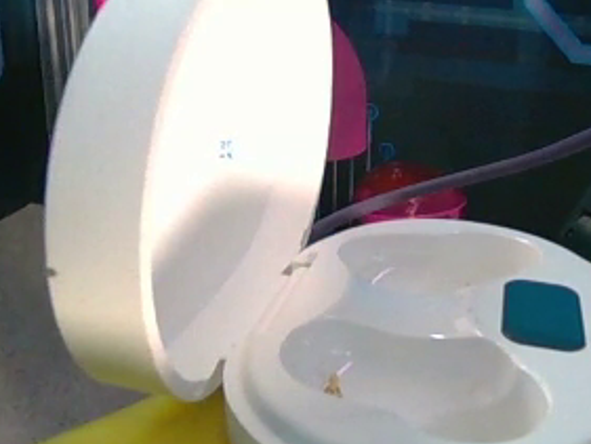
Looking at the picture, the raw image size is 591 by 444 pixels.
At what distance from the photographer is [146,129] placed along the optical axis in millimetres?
70

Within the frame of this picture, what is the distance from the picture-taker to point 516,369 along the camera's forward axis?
77mm

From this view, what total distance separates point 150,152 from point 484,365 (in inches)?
1.46

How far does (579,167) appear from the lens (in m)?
0.742

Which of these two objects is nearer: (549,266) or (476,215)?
(549,266)

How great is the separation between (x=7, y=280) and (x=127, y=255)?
75.8cm

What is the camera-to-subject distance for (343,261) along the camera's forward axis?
0.311 feet

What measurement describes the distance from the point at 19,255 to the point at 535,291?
2.614 ft

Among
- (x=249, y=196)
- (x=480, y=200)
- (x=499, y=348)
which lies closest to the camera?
(x=499, y=348)

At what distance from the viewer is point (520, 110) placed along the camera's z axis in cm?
74.7

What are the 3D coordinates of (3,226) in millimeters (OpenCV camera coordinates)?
(-295, 1, 900)

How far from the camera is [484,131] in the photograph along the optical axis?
2.525ft

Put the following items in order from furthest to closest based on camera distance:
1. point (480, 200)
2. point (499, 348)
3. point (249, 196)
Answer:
point (480, 200)
point (249, 196)
point (499, 348)

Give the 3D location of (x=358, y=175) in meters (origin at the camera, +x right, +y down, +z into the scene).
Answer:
(0.066, -0.048, 0.845)

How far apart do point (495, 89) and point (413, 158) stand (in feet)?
0.366

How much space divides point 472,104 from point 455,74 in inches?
1.28

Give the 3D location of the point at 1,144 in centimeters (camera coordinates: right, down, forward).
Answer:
(-30.0, -8.3, 89.5)

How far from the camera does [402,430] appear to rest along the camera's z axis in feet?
0.235

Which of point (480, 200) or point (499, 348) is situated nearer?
point (499, 348)

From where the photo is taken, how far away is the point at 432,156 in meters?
0.802

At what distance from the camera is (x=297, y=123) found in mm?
110

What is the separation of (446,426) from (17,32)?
887mm

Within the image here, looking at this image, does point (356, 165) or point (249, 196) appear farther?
point (356, 165)
